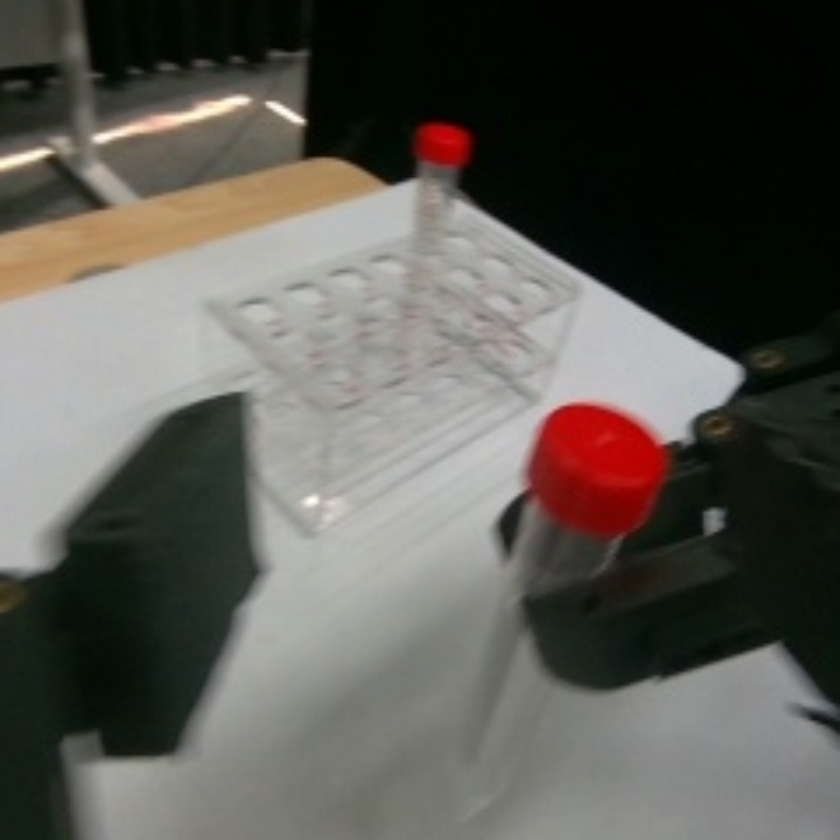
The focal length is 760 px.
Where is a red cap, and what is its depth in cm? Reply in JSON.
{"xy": [596, 467], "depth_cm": 11.4}
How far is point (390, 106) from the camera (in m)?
1.44
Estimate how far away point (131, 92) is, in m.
2.13
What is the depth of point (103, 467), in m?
0.33
